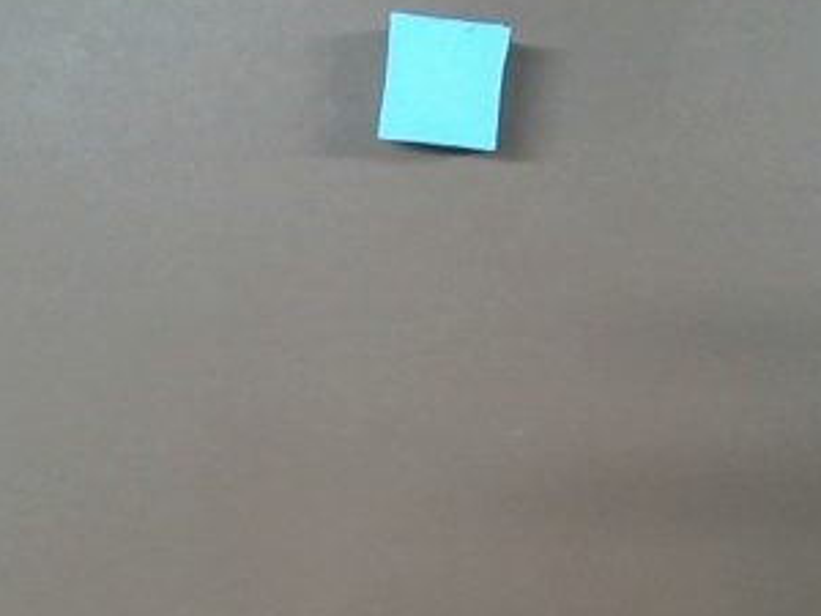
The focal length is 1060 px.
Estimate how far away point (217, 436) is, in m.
0.625
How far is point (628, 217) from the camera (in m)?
0.589
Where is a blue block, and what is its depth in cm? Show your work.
Pixel: (447, 61)
Endpoints: (437, 143), (451, 21)
Size in the image = √((451 − 437)² + (143 − 21)²) = 123 px
True size ≈ 5.8 cm
Depth = focal length × true size ÷ size in the image = 1060 × 5.8 ÷ 123 = 50.0 cm
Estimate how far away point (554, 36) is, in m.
0.569
